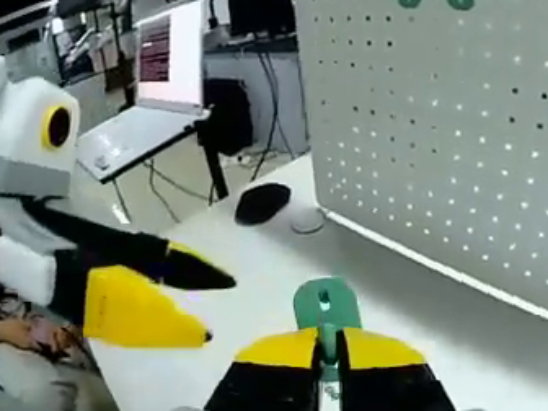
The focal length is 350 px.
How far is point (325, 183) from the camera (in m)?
0.494
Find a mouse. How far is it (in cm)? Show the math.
Position in the image: (260, 203)
Endpoints: (237, 203), (286, 203)
Size in pixels = 286 − 237 = 49 px
Real size ≈ 8.1 cm
Distance = focal length × real size / size in pixels = 350 × 8.1 / 49 = 57.9 cm
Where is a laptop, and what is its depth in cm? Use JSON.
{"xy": [168, 39], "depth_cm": 67.7}
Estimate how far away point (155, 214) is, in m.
1.906
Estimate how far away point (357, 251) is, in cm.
44.3
